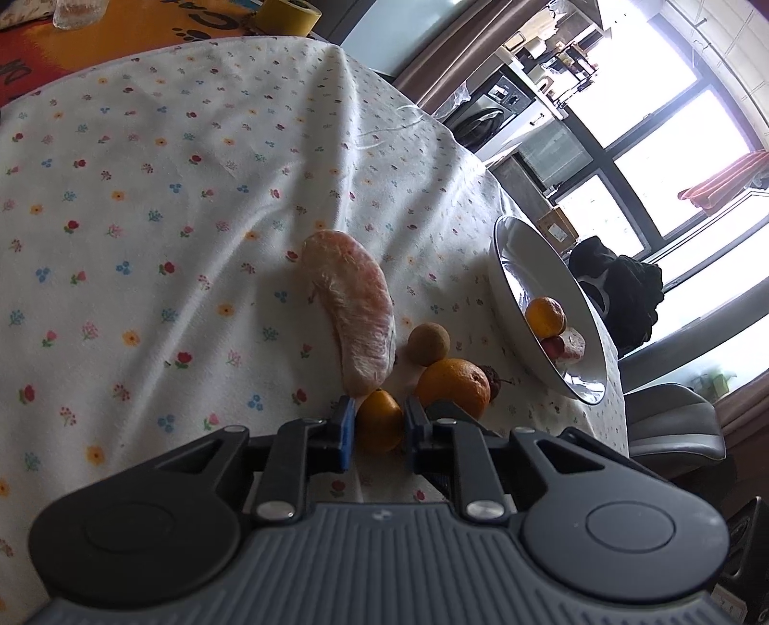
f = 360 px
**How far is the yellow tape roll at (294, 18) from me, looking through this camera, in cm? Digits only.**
31.8

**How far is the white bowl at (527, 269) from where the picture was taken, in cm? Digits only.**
37.4

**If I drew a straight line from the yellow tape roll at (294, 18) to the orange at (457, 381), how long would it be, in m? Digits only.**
0.456

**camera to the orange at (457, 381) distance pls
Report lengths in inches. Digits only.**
7.2

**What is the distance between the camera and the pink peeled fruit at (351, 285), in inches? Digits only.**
7.2

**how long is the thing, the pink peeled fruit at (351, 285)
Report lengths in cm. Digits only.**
8.6

